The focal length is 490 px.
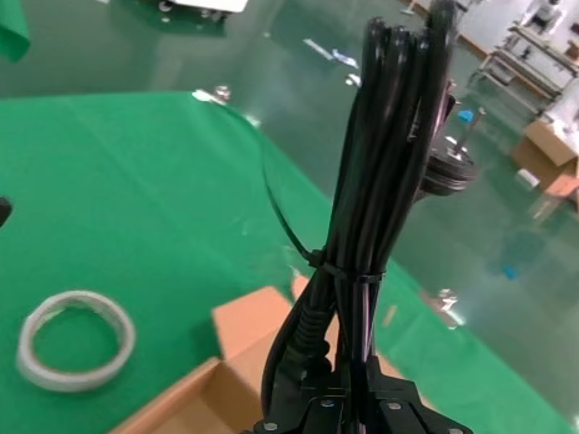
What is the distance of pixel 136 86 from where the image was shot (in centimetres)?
226.8

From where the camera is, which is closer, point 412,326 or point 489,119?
point 412,326

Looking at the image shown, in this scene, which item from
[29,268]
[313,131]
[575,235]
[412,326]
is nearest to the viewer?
[29,268]

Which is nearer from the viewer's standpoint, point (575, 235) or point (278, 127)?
point (278, 127)

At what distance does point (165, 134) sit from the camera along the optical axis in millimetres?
737

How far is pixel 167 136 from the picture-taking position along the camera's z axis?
0.738 metres

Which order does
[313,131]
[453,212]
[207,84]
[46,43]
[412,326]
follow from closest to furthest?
[412,326]
[46,43]
[207,84]
[313,131]
[453,212]

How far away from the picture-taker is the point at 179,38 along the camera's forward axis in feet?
9.355

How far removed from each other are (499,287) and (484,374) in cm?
226.4

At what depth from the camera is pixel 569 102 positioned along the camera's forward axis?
504.6 centimetres

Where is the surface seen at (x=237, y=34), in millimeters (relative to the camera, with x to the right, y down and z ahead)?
(-359, -1274, 3373)

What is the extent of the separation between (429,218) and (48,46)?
218.0 cm

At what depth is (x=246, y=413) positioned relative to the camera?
0.446 m

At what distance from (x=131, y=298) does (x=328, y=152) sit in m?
2.355

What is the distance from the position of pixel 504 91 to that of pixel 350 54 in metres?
3.064

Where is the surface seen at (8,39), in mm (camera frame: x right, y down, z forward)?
(-691, -439, 1228)

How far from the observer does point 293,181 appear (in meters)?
0.814

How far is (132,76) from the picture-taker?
2307 mm

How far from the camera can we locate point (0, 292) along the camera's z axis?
452mm

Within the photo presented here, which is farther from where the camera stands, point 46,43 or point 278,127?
point 278,127

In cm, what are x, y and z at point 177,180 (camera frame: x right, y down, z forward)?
(-15.0, -5.1, 67.5)

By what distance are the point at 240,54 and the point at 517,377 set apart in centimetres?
283.2

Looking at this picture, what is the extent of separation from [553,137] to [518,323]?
1910 mm
